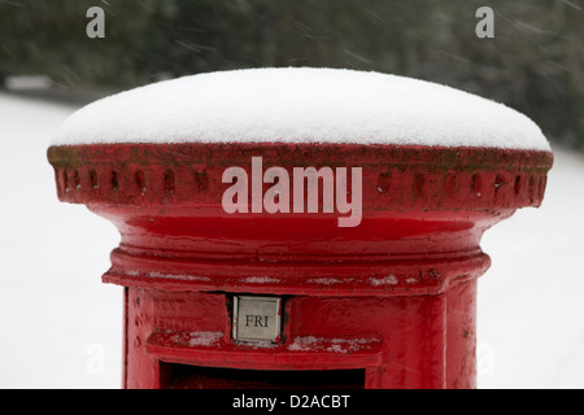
> Depth to the spot at [461, 318], please. Answer in meters. No need to be exact. Reply in plain English.
Somewhere near 1.4 m.
> The post box slot is how far from the camera (meters)? No need to be exact. Reply in plain English.
It's roughly 1.5 m from the lens.
> What is the depth value of the snow cap (meters)? No need to be exact. Reply in plain English.
The snow cap sits about 1.2 m away.
> How far away from the viewer does the red post box sit (meters)? No need to be exact. Reply in plain English.
Roughly 1.3 m.
